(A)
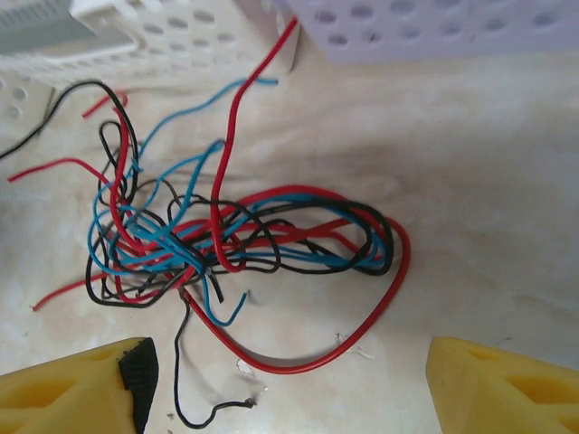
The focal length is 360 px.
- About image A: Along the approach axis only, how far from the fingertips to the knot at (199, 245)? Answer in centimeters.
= 7.2
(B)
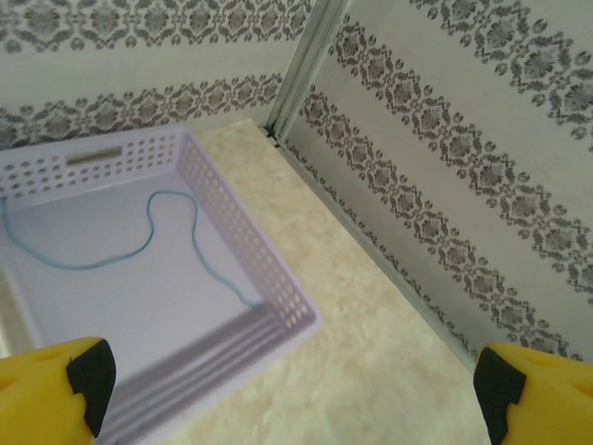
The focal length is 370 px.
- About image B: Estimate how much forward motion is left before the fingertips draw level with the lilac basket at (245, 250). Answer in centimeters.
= 35.1
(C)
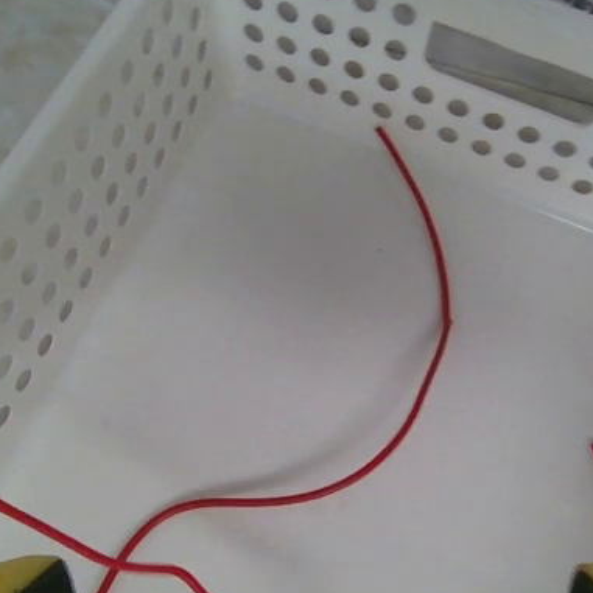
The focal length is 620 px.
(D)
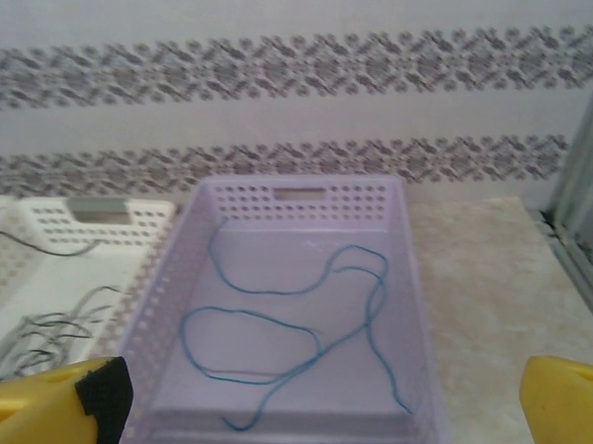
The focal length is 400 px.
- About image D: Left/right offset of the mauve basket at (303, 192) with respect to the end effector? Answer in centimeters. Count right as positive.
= -2.6
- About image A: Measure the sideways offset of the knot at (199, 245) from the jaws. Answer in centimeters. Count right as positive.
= -4.1
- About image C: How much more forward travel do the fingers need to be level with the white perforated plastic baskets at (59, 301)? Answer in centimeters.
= 14.0
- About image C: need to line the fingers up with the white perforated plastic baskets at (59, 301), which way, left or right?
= left
